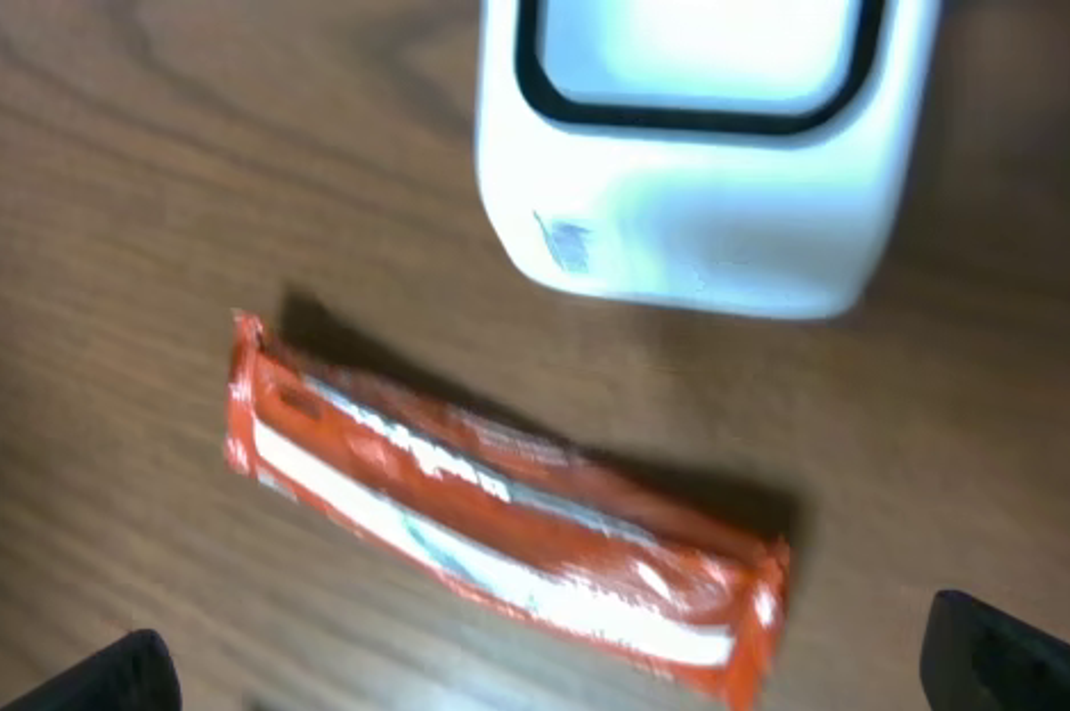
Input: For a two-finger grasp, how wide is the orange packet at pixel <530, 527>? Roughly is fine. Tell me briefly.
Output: The orange packet at pixel <530, 527> is roughly 0.05 m across.
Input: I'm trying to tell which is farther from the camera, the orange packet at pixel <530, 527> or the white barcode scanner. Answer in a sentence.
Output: In this photo, of the orange packet at pixel <530, 527> and the white barcode scanner, the more distant one is the orange packet.
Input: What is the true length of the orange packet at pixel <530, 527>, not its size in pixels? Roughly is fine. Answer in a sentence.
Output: Measured end to end, the orange packet at pixel <530, 527> is approximately 0.16 m.
